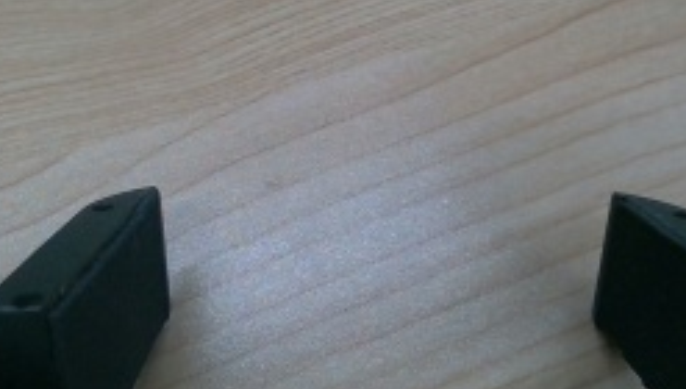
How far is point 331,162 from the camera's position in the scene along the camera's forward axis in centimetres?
11.9

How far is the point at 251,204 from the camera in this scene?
0.114 meters

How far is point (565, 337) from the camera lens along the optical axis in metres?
0.104

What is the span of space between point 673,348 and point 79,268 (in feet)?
0.236

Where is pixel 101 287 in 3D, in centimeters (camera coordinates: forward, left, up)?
(7.1, 2.9, -1.1)

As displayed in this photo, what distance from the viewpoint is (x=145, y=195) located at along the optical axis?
0.087 metres

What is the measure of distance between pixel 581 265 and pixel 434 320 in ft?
0.096

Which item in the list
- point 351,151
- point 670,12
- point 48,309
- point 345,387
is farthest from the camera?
point 670,12

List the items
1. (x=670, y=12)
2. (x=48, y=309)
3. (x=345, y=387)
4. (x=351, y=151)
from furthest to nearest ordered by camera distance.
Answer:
(x=670, y=12) > (x=351, y=151) > (x=345, y=387) > (x=48, y=309)

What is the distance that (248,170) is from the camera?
0.117 m

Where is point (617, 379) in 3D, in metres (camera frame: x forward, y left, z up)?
(0.101, -0.045, -0.031)

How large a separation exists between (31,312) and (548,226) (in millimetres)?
88

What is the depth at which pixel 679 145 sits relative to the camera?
123mm

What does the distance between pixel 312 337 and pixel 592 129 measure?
7.1 cm

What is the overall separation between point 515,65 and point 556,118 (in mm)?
15

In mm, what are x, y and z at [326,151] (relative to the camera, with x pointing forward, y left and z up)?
(120, 3, 9)

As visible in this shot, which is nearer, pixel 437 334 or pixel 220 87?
pixel 437 334

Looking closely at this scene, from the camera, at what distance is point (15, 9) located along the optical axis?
135mm

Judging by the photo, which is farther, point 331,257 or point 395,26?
point 395,26

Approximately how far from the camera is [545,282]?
0.108 m

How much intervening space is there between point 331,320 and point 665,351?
1.99 inches

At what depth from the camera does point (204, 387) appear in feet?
0.321

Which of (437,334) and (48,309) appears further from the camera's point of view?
(437,334)
